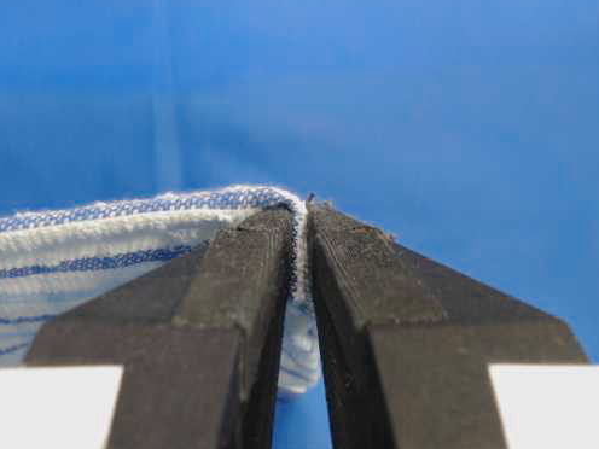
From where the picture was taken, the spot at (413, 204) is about 0.32 meters away.
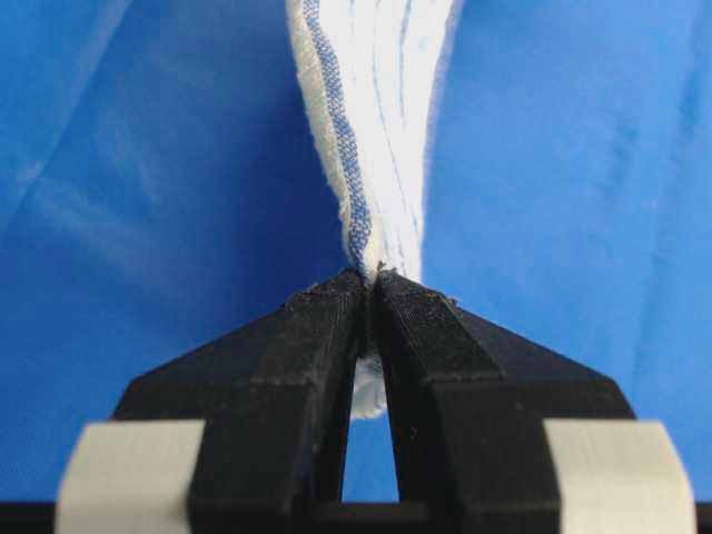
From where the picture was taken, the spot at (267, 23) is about 0.36 meters away.
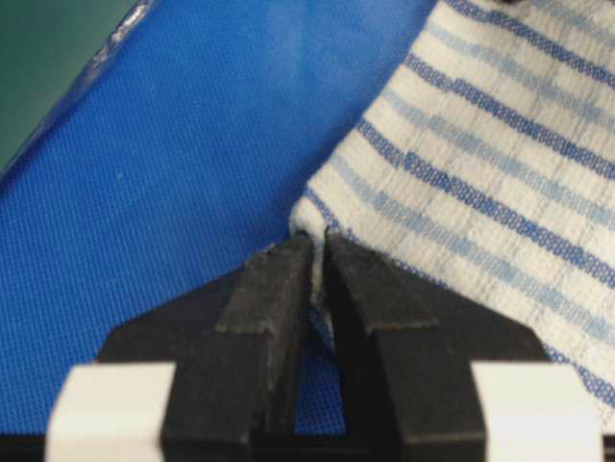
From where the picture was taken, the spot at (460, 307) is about 0.09 meters away.
